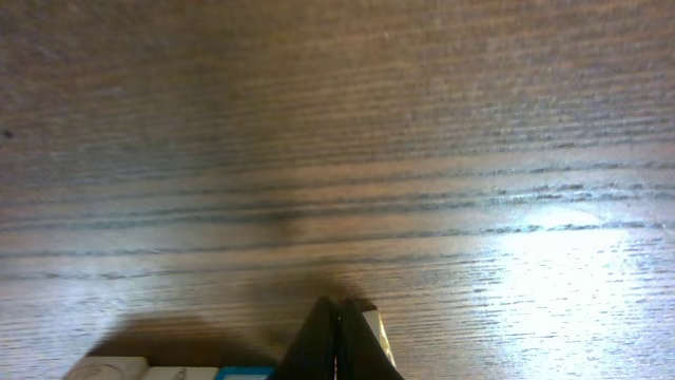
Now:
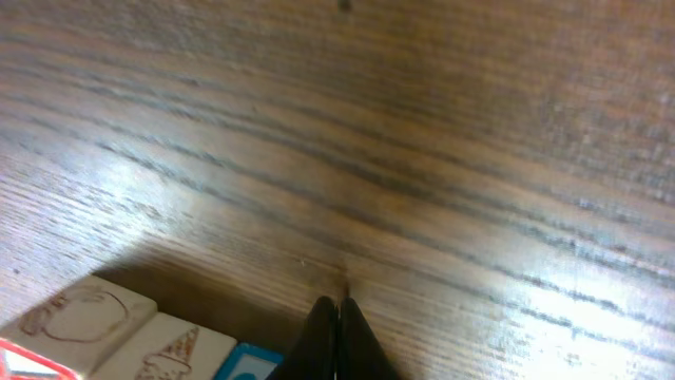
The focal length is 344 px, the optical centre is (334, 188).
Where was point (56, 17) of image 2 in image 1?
out of view
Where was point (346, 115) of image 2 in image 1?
[67, 209]
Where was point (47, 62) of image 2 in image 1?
out of view
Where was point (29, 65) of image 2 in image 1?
out of view
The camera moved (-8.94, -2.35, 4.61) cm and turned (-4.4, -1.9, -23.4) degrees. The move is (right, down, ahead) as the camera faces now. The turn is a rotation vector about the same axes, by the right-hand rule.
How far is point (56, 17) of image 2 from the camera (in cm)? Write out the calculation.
Same point in image 1: out of view, so can't triangulate
Depth ≈ 8.9 cm
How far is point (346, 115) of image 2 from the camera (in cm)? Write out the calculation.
Same point in image 1: (67, 209)
Lens distortion: small
Without the rotation = (67, 209) rotated by (4.4, 1.9, 23.4) degrees = (101, 79)
Shift in x = 101 - 346 = -245 px
Pixels from centre = 101 - 334 = -233 px
Depth = (focal length * move right - pixels from centre * move ahead) / shift = (344 * (-8.94) - (-233) * 4.61) / (-245) = (-3075.36 - (-1074.13)) / (-245) = -2001.23 / (-245) = 8.2 cm
